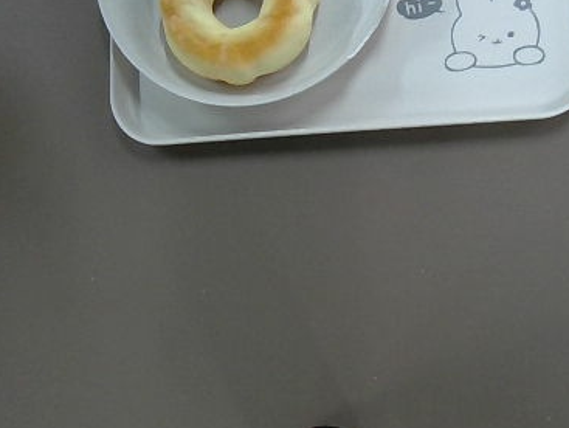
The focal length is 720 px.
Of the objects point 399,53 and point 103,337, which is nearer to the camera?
point 399,53

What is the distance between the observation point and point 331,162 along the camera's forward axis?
1.481 feet

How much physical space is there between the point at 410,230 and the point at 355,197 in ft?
0.130

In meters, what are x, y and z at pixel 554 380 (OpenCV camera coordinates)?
(0.156, 0.097, 0.400)

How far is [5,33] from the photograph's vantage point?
1.731 ft

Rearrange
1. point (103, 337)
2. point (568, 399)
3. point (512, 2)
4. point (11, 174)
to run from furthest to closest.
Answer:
point (11, 174)
point (103, 337)
point (512, 2)
point (568, 399)

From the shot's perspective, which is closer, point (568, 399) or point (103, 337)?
point (568, 399)

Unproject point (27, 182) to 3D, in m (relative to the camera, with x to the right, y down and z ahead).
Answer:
(-0.173, -0.021, 0.510)

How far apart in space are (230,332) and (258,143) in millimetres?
122

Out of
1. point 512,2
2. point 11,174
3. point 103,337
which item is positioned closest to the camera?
point 512,2

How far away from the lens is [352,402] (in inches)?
17.01

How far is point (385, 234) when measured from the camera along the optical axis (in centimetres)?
43.7

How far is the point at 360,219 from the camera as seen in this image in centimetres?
44.2

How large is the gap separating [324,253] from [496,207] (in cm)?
10.9

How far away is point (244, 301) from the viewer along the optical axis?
0.458 metres

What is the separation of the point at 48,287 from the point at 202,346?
11.5 cm

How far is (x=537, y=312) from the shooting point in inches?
16.01

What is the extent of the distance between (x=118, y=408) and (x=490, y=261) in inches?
10.04

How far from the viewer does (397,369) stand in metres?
0.426

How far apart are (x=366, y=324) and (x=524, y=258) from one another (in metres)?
0.103

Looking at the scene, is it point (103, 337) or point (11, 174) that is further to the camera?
point (11, 174)

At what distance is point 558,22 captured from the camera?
41.8 cm

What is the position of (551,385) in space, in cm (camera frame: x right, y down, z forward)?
(15.4, 10.0, 40.0)
